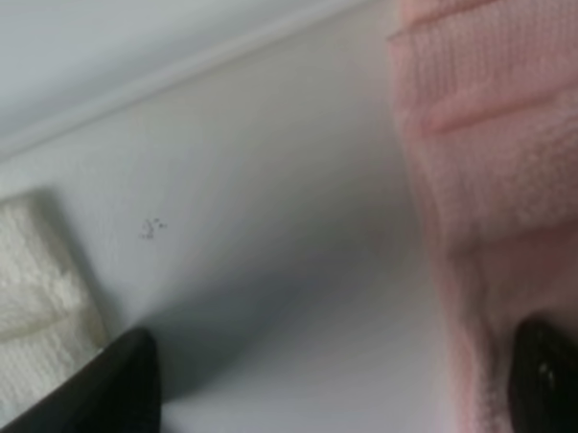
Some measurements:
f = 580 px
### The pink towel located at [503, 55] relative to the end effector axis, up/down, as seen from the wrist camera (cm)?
up: 6.0 cm

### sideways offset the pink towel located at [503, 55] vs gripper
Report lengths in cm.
right: 3.0 cm

